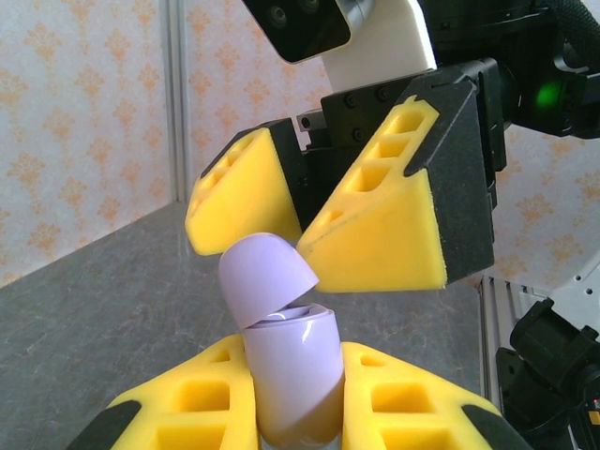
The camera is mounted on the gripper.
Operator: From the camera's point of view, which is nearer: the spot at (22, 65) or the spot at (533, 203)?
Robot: the spot at (22, 65)
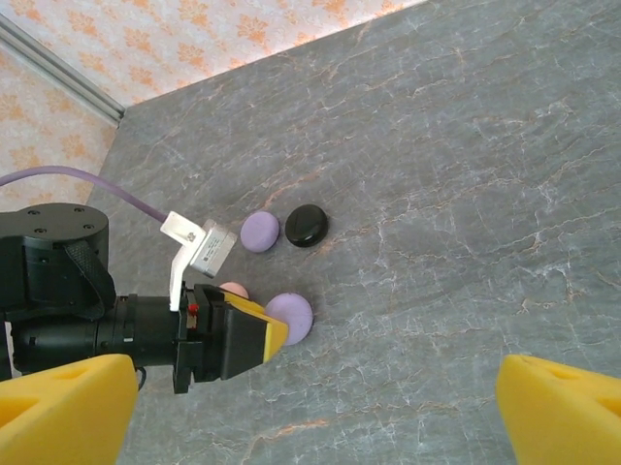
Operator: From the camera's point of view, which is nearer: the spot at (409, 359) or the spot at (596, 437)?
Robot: the spot at (596, 437)
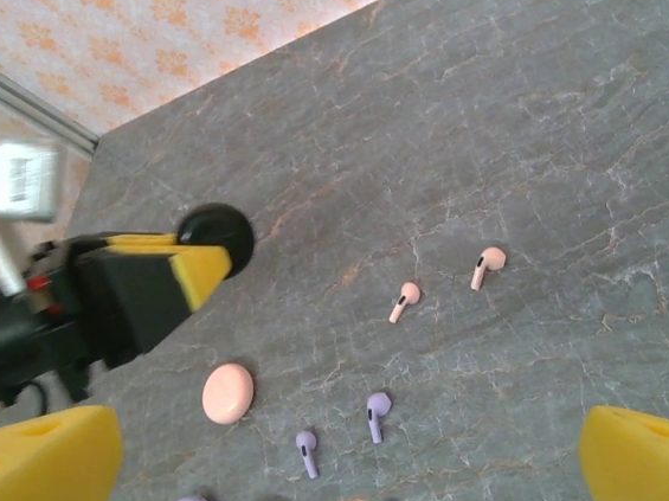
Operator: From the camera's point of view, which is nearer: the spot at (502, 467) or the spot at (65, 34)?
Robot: the spot at (502, 467)
